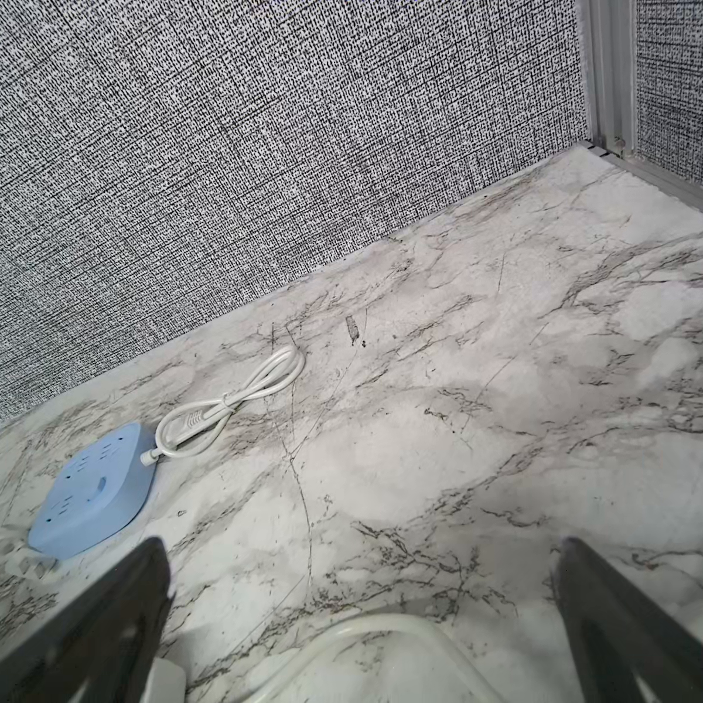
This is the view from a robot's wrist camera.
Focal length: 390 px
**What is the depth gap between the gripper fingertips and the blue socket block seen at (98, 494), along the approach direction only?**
17.9 centimetres.

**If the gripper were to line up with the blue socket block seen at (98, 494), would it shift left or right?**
Left.

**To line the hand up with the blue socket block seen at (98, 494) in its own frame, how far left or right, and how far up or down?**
Left: 23.0 centimetres and down: 16.8 centimetres.

